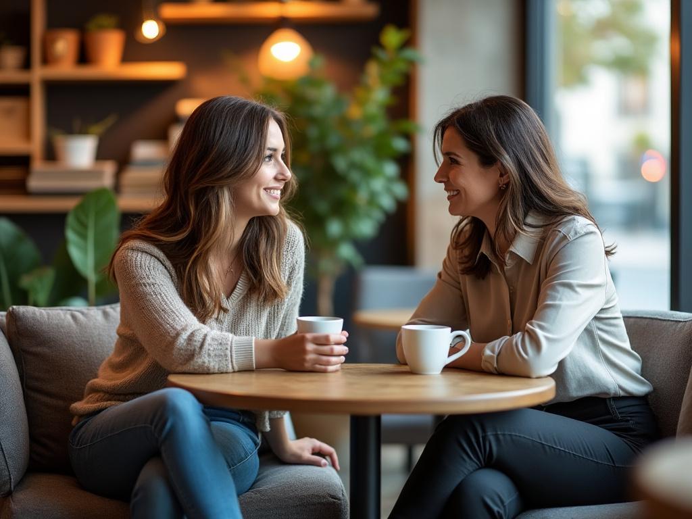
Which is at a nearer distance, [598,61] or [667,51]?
[667,51]

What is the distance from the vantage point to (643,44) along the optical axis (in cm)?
318

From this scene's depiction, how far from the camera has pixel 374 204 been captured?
4336 millimetres

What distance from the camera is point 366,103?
4.29 meters

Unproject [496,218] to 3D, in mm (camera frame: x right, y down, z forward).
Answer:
(340, -93, 1952)

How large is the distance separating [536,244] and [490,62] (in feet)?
9.13

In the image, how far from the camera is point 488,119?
6.26 ft

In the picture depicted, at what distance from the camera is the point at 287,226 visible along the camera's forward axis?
210cm

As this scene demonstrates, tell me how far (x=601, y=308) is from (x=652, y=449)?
1.00 ft

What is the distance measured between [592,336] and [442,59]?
2.88 metres

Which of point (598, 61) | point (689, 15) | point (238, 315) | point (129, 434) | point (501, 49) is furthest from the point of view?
point (501, 49)

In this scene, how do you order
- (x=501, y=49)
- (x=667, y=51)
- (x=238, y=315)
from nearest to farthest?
(x=238, y=315) → (x=667, y=51) → (x=501, y=49)

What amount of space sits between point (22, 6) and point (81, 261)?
191 cm

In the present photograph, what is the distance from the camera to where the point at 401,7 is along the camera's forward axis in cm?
468

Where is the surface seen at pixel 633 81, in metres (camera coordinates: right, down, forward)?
(1.08, -0.67, 3.25)

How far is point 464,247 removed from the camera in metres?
2.03

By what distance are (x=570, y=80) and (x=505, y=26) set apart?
0.72 metres

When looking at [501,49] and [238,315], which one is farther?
[501,49]

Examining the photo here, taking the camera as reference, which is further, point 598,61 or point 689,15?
point 598,61

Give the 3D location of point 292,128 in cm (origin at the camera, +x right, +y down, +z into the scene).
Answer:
(-26, -65, 426)

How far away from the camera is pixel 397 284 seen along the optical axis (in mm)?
3799

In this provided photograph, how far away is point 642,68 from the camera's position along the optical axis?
10.4 feet

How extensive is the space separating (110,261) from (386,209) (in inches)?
103
